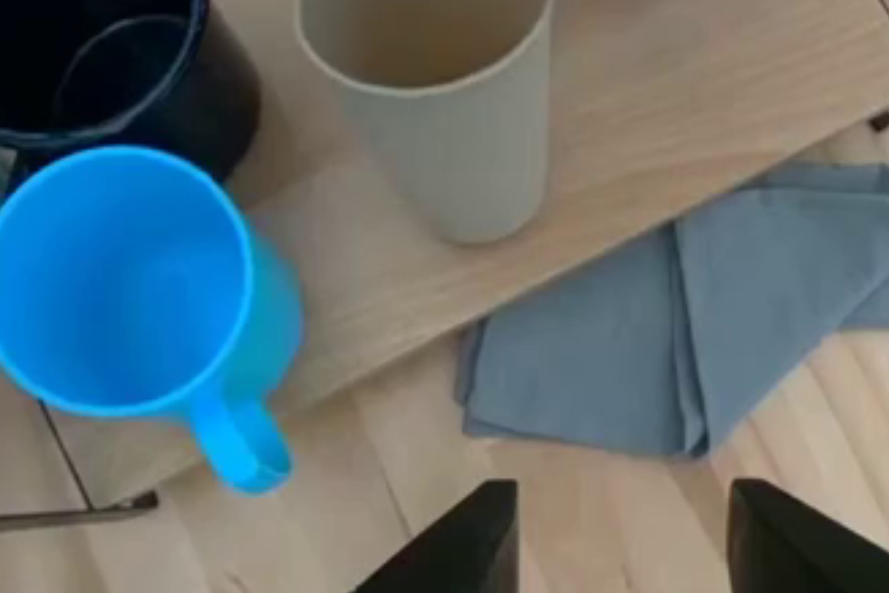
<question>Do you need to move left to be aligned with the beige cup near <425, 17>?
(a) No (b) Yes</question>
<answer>b</answer>
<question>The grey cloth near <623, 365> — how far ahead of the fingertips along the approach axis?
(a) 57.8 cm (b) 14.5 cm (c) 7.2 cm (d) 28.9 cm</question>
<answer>d</answer>
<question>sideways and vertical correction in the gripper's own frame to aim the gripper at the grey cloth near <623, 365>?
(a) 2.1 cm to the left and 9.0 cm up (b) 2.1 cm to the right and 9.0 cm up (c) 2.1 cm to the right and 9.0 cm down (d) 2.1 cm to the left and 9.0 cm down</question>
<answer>c</answer>
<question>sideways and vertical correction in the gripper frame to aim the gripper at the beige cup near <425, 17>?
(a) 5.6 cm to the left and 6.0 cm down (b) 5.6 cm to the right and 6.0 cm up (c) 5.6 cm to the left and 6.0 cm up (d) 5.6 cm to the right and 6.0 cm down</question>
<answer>c</answer>
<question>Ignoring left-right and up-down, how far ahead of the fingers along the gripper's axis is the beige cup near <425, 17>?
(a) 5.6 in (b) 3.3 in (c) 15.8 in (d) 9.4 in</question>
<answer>d</answer>
